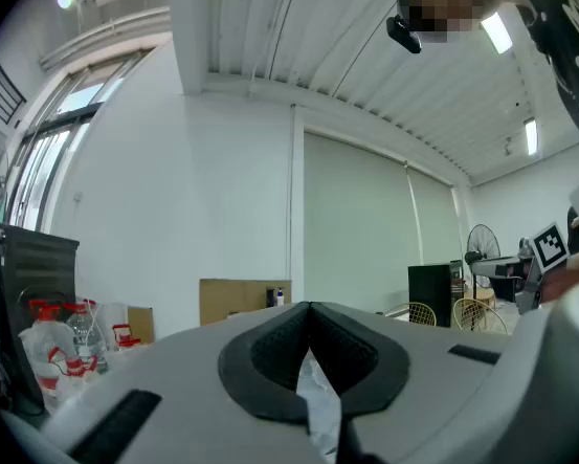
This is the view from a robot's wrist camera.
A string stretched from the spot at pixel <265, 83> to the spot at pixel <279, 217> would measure 1400 mm.
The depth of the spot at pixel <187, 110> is 1108 mm.
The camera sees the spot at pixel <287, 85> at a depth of 1279 mm.
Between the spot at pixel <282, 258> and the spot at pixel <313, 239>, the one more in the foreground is the spot at pixel <282, 258>.
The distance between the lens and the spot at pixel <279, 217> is 1182 mm.
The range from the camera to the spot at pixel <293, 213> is 1192 mm.
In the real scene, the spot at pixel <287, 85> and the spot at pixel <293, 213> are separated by 1393 mm, point to point.
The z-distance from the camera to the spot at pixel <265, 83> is 1223 mm.
